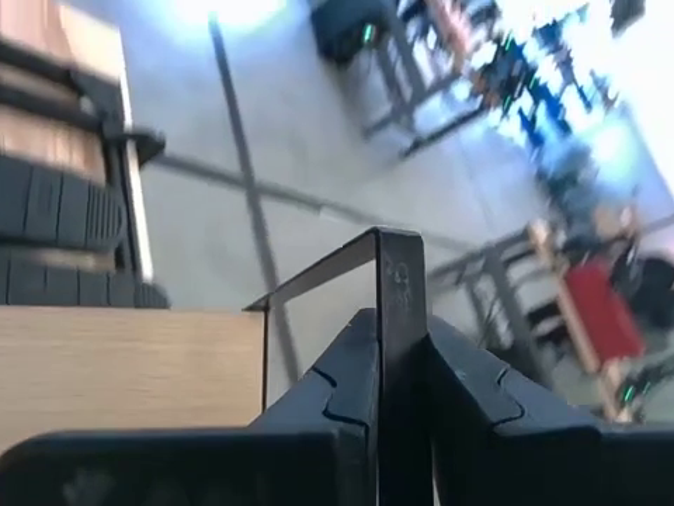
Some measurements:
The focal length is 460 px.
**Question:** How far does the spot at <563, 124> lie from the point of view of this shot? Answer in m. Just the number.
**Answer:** 4.33

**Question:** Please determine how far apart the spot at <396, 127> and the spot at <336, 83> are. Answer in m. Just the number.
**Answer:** 0.71

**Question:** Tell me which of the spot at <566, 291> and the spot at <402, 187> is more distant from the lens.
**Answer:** spot at <402, 187>

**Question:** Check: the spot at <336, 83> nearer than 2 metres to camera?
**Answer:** No

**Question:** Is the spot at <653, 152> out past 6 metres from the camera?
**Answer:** No

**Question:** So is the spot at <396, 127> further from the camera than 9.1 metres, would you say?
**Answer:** No

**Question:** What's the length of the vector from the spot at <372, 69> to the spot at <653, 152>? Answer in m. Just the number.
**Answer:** 2.63

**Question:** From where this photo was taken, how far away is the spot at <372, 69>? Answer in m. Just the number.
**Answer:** 3.89

